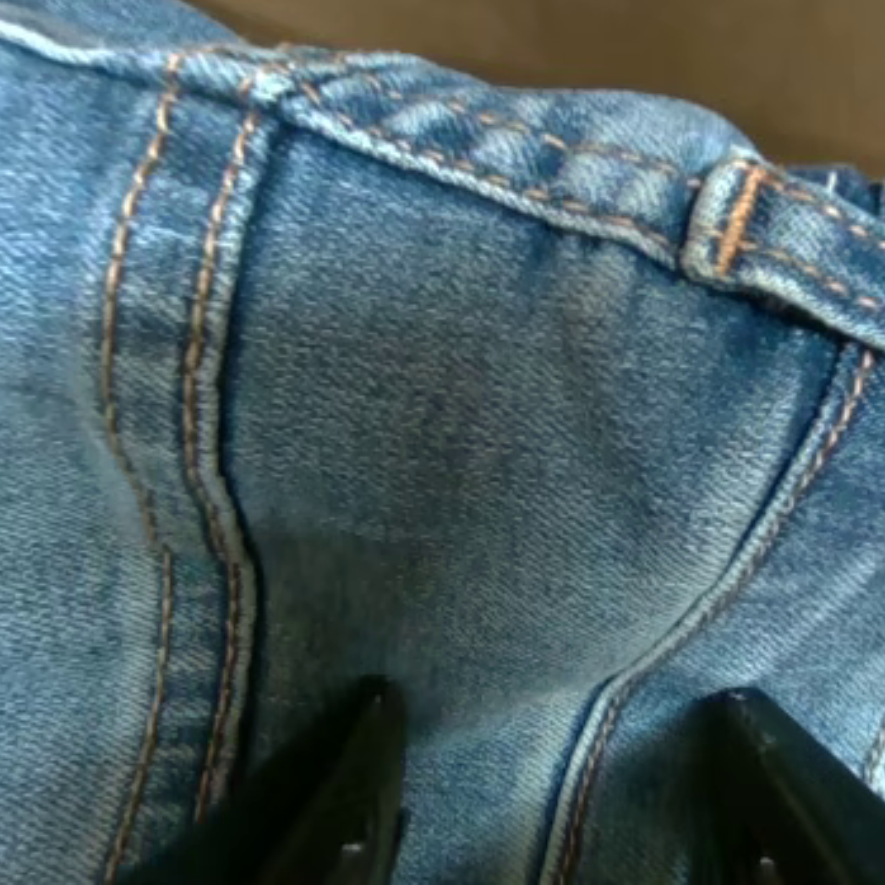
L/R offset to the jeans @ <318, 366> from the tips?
0.023 metres left
